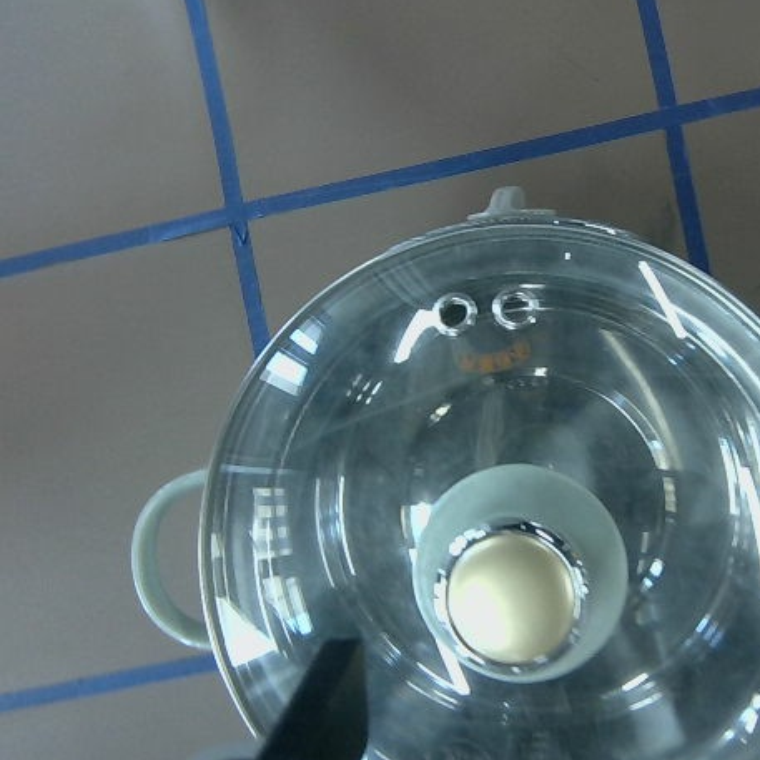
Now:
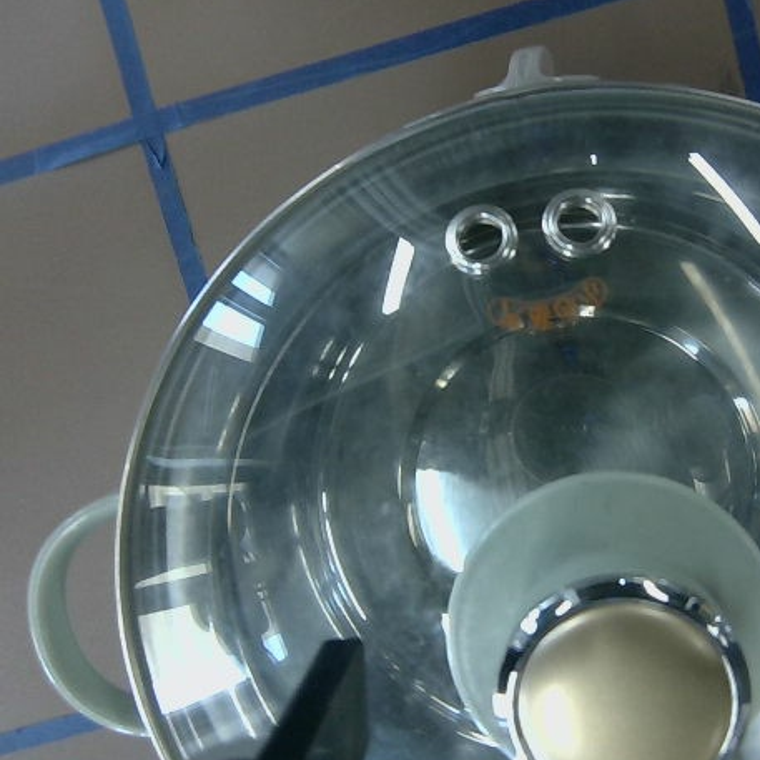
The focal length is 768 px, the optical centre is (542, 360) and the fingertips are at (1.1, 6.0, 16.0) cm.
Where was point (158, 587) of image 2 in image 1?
[226, 559]
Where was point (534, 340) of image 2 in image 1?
[507, 393]
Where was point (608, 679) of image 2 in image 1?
[503, 578]
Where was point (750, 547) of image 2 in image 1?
[612, 523]
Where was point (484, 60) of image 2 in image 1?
[486, 183]
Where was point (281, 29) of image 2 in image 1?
[341, 151]
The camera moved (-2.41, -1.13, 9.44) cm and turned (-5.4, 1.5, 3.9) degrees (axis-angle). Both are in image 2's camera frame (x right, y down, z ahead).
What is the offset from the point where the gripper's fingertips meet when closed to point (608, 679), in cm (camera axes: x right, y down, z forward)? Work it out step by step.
In image 1: (503, 578)
Lens distortion: small
Corrected for the turn = (503, 578) rotated by (5.4, -1.5, -3.9) degrees = (496, 505)
Disparity in y = 505 - 679 = -174 px
Pixels from centre = 505 - 360 = 145 px
Depth = (focal length * move down - pixels from centre * move ahead) / disparity = (768 * (-1.13) - 145 * 9.44) / (-174) = (-867.84 - 1368.8) / (-174) = -2236.64 / (-174) = 12.9 cm
Right of the camera = (x - centre x) * depth / focal length = (608 - 542) * 12.9 / 768 = 1.1 cm
Down from the camera = (y - centre y) * depth / focal length = (679 - 360) * 12.9 / 768 = 5.4 cm
From the fingertips = (right, down, depth) - fingertips = (1.1, 5.4, 12.9) - (1.1, 6.0, 16.0) = (0.0, -0.6, -3.1) cm
Would closing now pinch that exact spot? maybe
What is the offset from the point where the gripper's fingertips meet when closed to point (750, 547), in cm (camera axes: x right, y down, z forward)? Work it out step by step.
In image 1: (612, 523)
Lens distortion: small
Corrected for the turn = (612, 523) rotated by (5.4, -1.5, -3.9) degrees = (599, 444)
Disparity in x = 599 - 750 = -151 px
Pixels from centre = 599 - 542 = 57 px
Depth = (focal length * move right - pixels from centre * move ahead) / disparity = (768 * (-2.41) - 57 * 9.44) / (-151) = (-1850.88 - 538.08) / (-151) = -2388.96 / (-151) = 15.8 cm
Right of the camera = (x - centre x) * depth / focal length = (750 - 542) * 15.8 / 768 = 4.3 cm
Down from the camera = (y - centre y) * depth / focal length = (547 - 360) * 15.8 / 768 = 3.8 cm
From the fingertips = (right, down, depth) - fingertips = (4.3, 3.8, 15.8) - (1.1, 6.0, 16.0) = (3.2, -2.2, -0.2) cm
Would closing now pinch that exact spot? no
